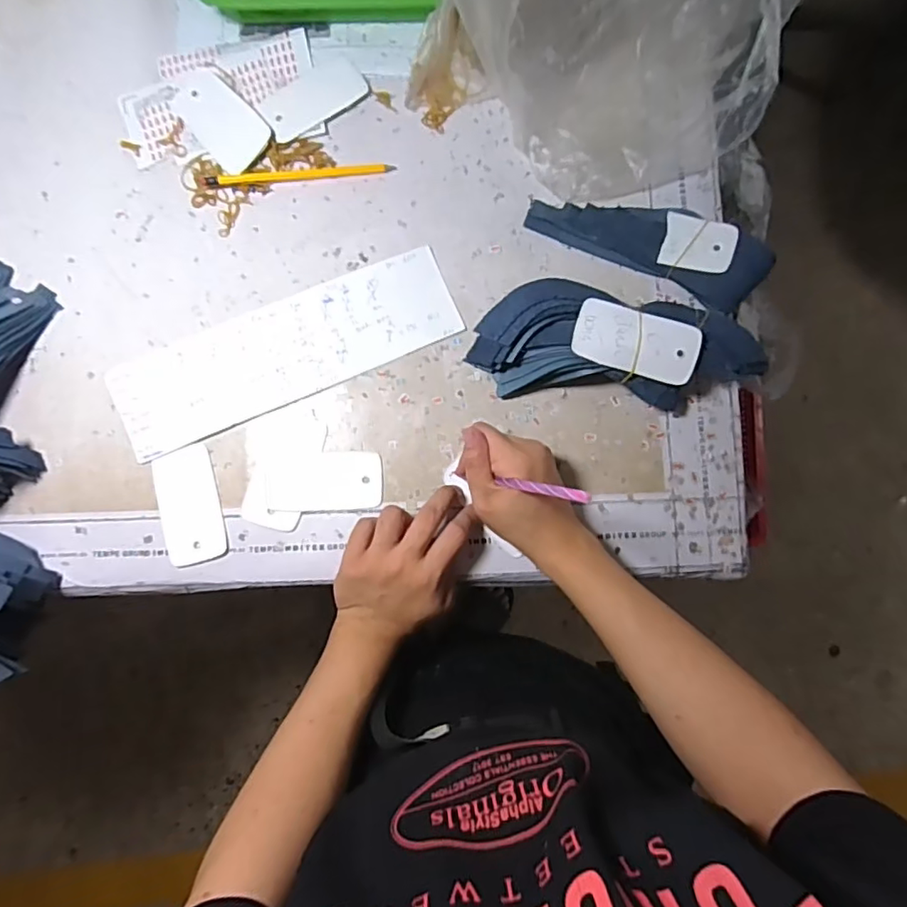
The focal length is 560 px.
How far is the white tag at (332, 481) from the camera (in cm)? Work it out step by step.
Opposite edges: (266, 484), (383, 480)
Real size ≈ 10.6 cm
Size in the image = sqrt((383 - 266)^2 + (484 - 480)^2) = 117 px
Depth = focal length * real size / size in the image = 560 * 10.6 / 117 = 50.7 cm
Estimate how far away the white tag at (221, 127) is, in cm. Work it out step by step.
Opposite edges: (184, 76), (256, 160)
Real size ≈ 10.6 cm
Size in the image = sqrt((256 - 184)^2 + (160 - 76)^2) = 111 px
Depth = focal length * real size / size in the image = 560 * 10.6 / 111 = 53.5 cm
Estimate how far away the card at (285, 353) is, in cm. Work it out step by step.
Opposite edges: (119, 418), (446, 284)
Real size ≈ 32.7 cm
Size in the image = sqrt((446 - 119)^2 + (418 - 284)^2) = 353 px
Depth = focal length * real size / size in the image = 560 * 32.7 / 353 = 51.9 cm
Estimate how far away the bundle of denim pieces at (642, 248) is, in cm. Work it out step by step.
Opposite edges: (533, 201), (750, 294)
Real size ≈ 22.0 cm
Size in the image = sqrt((750 - 533)^2 + (294 - 201)^2) = 236 px
Depth = focal length * real size / size in the image = 560 * 22.0 / 236 = 52.2 cm
